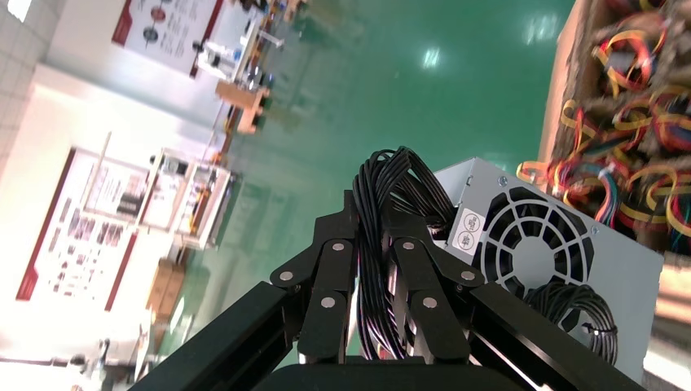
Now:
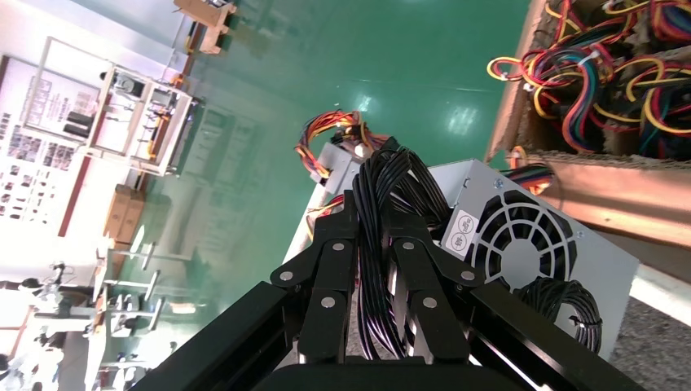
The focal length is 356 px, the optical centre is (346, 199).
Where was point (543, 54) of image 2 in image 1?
[564, 163]
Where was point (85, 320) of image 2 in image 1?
out of view
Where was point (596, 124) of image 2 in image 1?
[624, 223]
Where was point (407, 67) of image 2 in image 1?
[433, 136]
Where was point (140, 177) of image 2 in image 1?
[181, 252]
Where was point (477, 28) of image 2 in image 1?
[496, 98]
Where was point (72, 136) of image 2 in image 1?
[123, 215]
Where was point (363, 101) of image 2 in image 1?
hidden
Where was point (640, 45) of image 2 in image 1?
[653, 151]
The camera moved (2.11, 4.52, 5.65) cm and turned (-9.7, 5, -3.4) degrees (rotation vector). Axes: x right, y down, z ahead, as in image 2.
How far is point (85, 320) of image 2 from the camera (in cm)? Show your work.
Same point in image 1: out of view, so can't triangulate
Estimated depth ≈ 446.5 cm
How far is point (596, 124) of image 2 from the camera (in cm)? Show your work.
Same point in image 1: (624, 223)
Lens distortion: small
Corrected for the turn = (624, 223) rotated by (9.7, -5, 3.4) degrees = (577, 178)
Disparity in y = 178 − 124 = 54 px
Pixels from centre = 178 − 199 = -21 px
Depth = (focal length × move down − pixels from centre × move ahead) / disparity = (356 × 4.52 − (-21) × 5.65) / 54 = (1609.12 − (-118.65)) / 54 = 1727.77 / 54 = 32.0 cm
